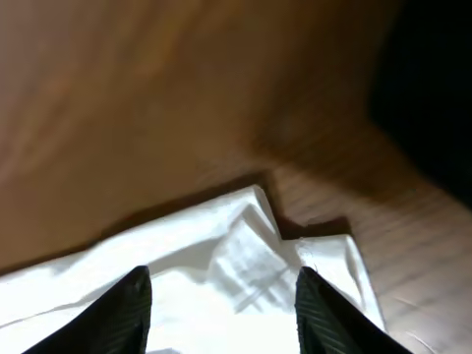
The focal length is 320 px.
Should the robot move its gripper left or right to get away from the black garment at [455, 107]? left
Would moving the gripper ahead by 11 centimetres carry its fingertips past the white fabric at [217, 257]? yes
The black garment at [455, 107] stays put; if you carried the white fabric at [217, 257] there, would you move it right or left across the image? right
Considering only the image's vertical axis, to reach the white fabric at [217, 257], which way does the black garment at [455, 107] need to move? down
